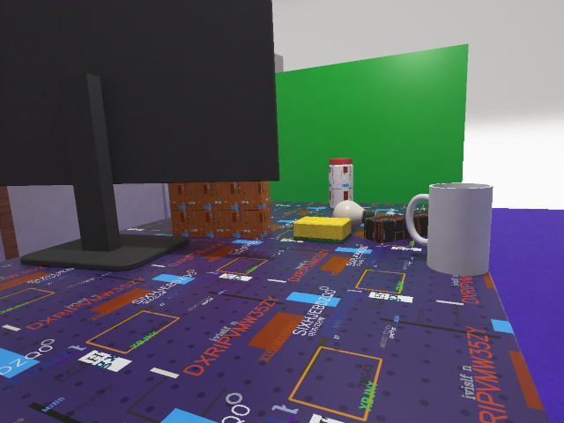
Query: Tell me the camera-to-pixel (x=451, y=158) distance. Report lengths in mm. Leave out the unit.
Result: 1098
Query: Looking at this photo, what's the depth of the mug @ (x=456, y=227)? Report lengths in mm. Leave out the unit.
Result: 400
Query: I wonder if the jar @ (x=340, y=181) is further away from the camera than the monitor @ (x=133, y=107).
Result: yes
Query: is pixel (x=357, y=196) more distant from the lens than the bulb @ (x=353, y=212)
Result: yes
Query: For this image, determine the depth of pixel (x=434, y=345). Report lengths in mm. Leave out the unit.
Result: 266
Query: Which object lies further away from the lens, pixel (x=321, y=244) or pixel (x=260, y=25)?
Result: pixel (x=321, y=244)
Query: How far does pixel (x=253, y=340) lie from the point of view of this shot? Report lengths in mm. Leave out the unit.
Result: 284
